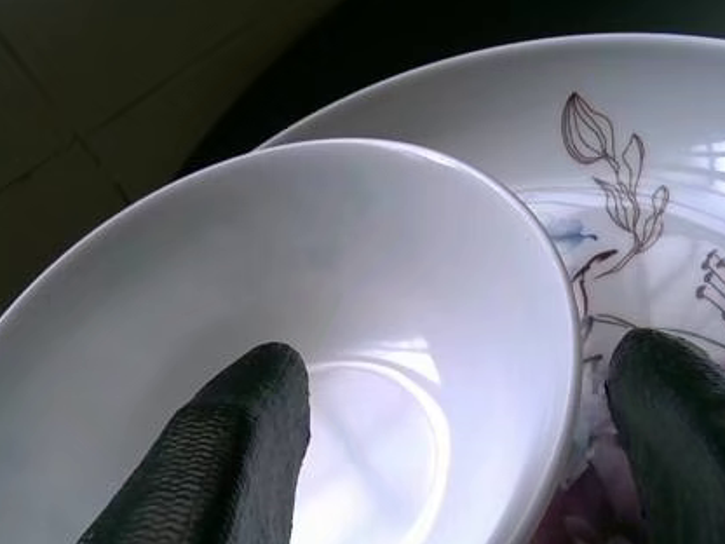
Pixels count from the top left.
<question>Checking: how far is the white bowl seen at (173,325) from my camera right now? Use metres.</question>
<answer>0.169 metres.</answer>
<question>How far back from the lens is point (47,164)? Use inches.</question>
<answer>12.3 inches.</answer>
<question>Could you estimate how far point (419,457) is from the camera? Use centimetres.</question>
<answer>14.4 centimetres.</answer>
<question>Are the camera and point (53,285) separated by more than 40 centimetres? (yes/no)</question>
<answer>No.</answer>
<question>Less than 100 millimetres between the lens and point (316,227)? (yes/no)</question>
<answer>No.</answer>
